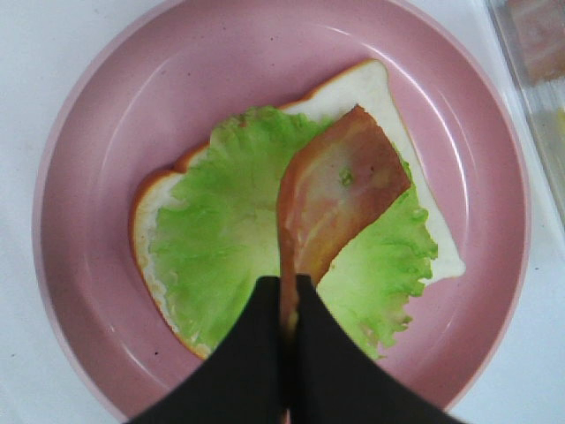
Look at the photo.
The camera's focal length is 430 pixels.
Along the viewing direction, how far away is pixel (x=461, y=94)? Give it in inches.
approximately 7.9 inches

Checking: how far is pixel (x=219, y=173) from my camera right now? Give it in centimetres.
approximately 17.4 centimetres

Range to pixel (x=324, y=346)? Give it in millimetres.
approximately 82 millimetres

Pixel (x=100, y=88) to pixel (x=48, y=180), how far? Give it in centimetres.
approximately 4.0 centimetres

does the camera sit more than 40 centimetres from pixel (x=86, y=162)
no

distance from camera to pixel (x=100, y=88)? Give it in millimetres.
approximately 169 millimetres

